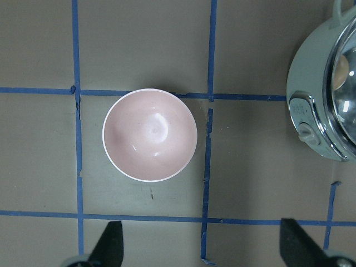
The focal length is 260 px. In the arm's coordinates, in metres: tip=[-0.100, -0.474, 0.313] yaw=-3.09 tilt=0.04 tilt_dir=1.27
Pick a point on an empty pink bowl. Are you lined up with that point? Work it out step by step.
Empty pink bowl: pixel (149, 136)
Going straight down, the gripper lands at: (189, 146)
Offset right in the picture ≈ -0.072 m
Offset up in the picture ≈ 0.010 m
Picture right, in the arm's axes = (cos(yaw), sin(yaw)) = (cos(-3.09), sin(-3.09)) = (-0.999, -0.052)
Picture up, in the arm's axes = (-sin(yaw), cos(yaw)) = (0.052, -0.999)
Move = offset right × picture right + offset up × picture up = -0.072 × (-0.999, -0.052) + 0.010 × (0.052, -0.999) = (0.072, -0.006) m
New position = tip + move = (-0.100, -0.474) + (0.072, -0.006) = (-0.028, -0.480) m
Length of the move = √(0.072² + (-0.006)²) = 0.072 m
Lined up (within 0.02 m)? 0.072 ≥ 0.02, so no
